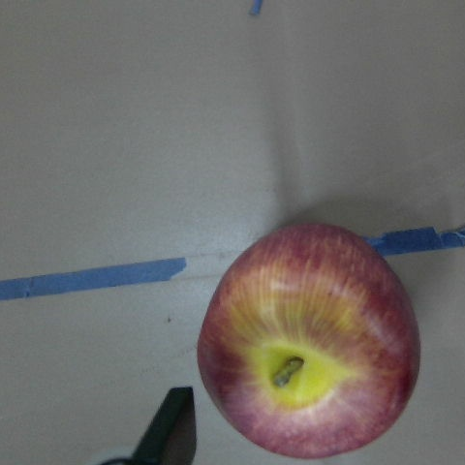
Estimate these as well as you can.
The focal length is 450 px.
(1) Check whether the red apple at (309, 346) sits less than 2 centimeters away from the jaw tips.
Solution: Nope
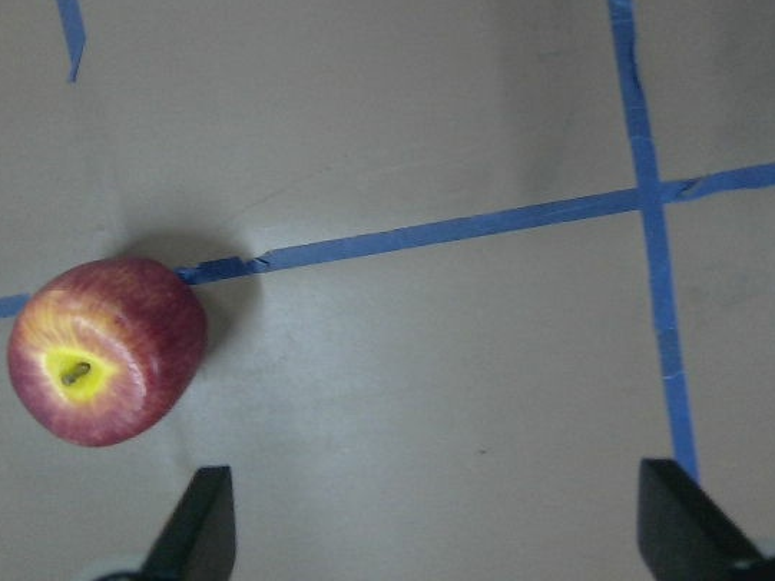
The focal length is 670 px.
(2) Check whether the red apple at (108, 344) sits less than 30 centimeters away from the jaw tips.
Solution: Yep
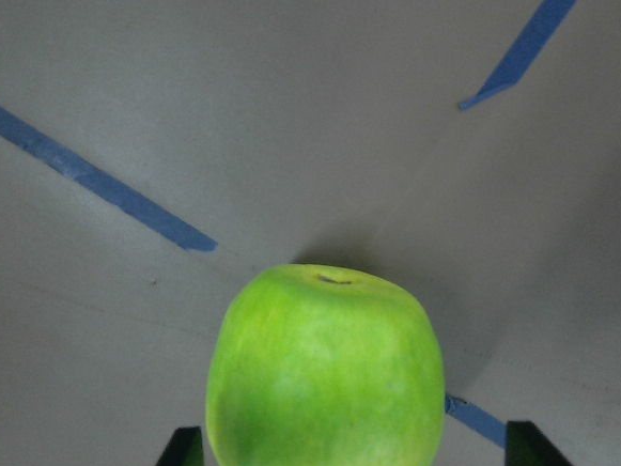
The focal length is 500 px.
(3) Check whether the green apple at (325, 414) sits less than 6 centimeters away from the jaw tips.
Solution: Yep
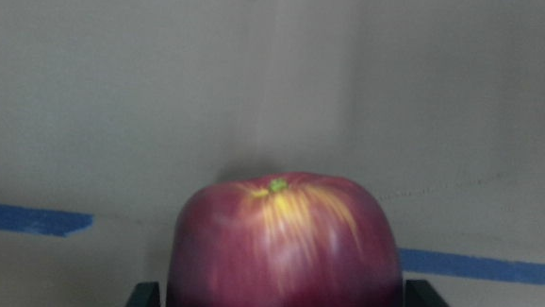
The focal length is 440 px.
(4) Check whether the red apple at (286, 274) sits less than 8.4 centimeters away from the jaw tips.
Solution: Yep
